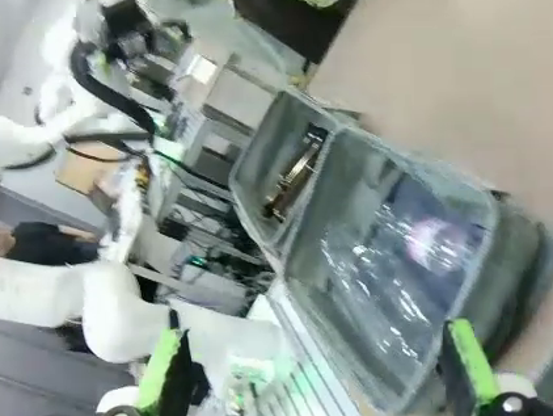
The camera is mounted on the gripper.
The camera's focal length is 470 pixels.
**Could you work out the distance between pixel (350, 105) and pixel (257, 272) (metres)?**
approx 1.84 m

**Could you work out the distance between pixel (214, 211) and pixel (270, 125) (metres)?**
approx 1.62 m

**Could you work out the distance between pixel (361, 20) and pixel (224, 290) (metres)?**
approx 1.89 m

